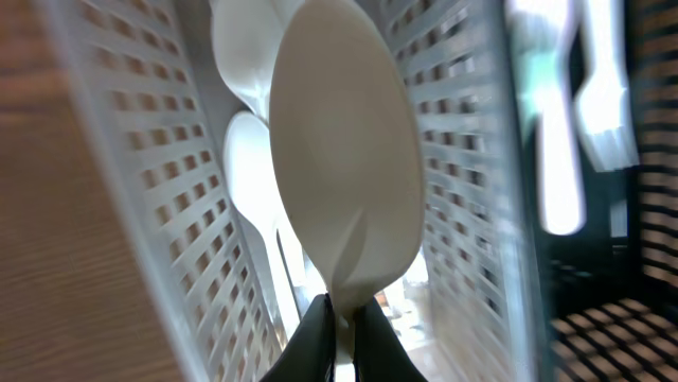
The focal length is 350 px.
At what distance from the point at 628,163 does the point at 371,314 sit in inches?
8.22

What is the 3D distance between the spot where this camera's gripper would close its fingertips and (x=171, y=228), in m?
0.073

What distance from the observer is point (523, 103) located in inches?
7.49

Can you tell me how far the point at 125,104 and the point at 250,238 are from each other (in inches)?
4.29

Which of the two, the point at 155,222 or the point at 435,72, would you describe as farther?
the point at 435,72

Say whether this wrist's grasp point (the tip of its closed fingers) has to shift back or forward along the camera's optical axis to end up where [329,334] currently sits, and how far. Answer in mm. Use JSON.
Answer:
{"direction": "back", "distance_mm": 22}

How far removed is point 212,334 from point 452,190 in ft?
0.393

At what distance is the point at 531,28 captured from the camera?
0.601 ft

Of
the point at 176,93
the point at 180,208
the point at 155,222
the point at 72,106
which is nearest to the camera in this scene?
the point at 155,222

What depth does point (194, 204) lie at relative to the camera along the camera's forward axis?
0.151 meters

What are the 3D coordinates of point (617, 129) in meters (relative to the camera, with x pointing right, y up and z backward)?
(0.160, 0.036, -0.198)

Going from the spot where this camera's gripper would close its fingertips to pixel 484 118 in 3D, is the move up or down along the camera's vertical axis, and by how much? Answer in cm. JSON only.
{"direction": "up", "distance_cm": 5.9}

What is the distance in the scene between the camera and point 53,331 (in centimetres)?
20.6

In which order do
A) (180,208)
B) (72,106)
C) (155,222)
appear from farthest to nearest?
(72,106) → (180,208) → (155,222)

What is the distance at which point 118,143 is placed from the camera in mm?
107

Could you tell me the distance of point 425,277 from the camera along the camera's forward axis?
222 millimetres

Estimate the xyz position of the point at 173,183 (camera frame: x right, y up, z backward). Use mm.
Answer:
(-67, 3, -137)

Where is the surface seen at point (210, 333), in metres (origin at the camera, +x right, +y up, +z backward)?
(-0.053, -0.057, -0.137)

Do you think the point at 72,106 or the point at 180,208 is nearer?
the point at 180,208

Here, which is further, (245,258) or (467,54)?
(245,258)

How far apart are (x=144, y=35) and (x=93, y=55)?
0.043 metres

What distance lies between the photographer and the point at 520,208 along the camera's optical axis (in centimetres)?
12.0

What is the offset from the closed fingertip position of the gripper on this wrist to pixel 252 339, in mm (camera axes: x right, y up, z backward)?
(-46, -44, -85)

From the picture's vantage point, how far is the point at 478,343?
168 millimetres

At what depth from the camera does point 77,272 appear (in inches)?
7.86

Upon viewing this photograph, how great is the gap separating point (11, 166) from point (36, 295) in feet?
0.251

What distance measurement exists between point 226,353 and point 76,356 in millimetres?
135
